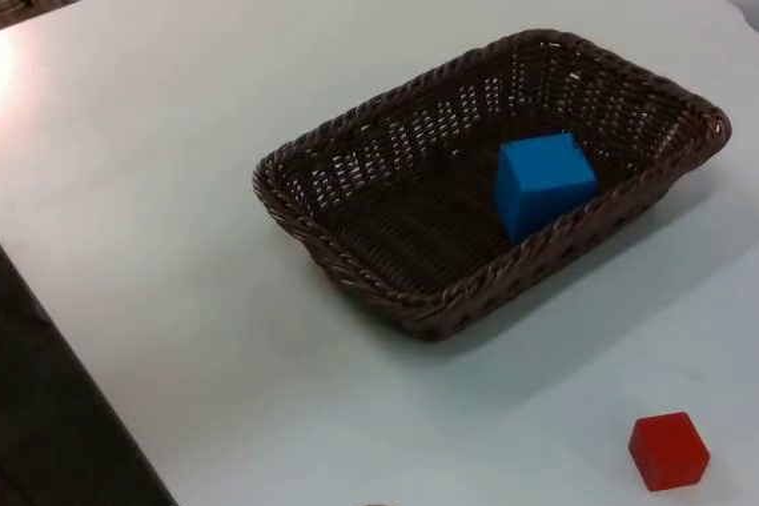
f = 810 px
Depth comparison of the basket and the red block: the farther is the basket.
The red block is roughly 3.9 cm across.
